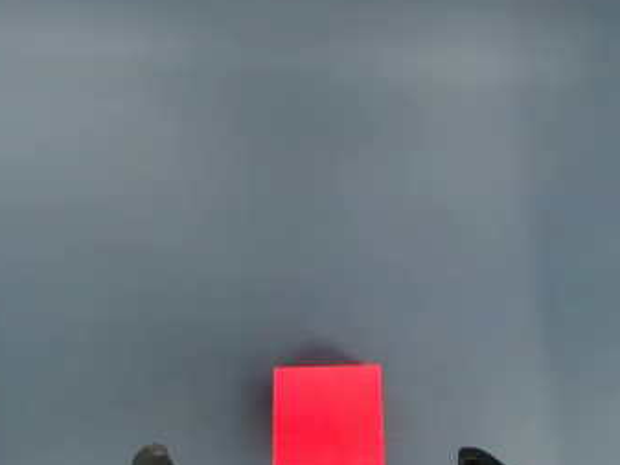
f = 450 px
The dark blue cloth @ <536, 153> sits 22.7 cm from the camera.
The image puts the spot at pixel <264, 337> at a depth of 20.2 cm.
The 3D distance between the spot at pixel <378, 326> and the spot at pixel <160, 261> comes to 10.1 cm.
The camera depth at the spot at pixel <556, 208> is 21.9 cm.
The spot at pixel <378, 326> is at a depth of 20.3 cm.
